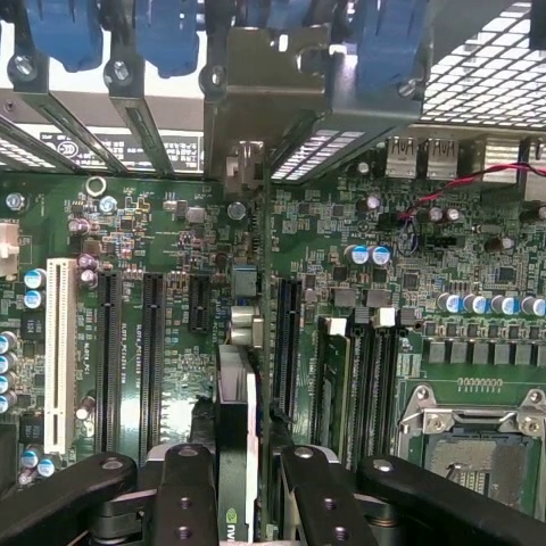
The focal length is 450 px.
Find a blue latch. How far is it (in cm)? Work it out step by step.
Position in the image: (71, 29)
Edges: (32, 36), (101, 36)
Apparent size = 101 - 32 = 69 px
Physical size ≈ 1.3 cm
Depth = focal length · physical size / apparent size = 450 · 1.3 / 69 = 8.5 cm
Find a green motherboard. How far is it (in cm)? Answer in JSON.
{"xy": [160, 229], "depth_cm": 20.5}
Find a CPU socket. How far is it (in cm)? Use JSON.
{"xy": [472, 438], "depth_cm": 21.3}
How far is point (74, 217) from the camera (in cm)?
20.3
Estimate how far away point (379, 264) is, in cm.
20.1
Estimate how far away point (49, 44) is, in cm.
8.4
